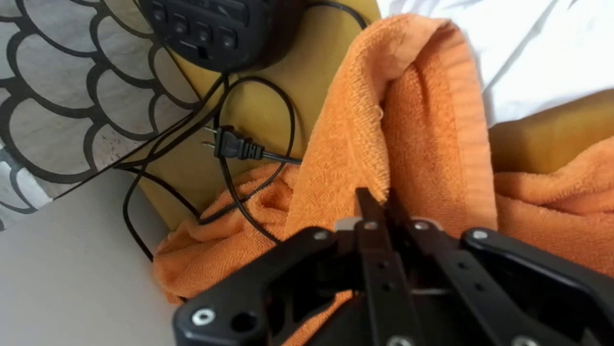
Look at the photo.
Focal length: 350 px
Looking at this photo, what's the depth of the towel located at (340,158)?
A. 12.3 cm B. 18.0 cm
B

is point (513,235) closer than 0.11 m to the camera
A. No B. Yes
A

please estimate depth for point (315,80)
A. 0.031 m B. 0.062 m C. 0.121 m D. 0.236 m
D

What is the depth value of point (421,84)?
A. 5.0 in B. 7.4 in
B

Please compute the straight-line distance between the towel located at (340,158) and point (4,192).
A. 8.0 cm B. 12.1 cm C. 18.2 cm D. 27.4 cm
C

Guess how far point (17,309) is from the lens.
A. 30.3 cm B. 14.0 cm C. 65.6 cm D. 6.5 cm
A

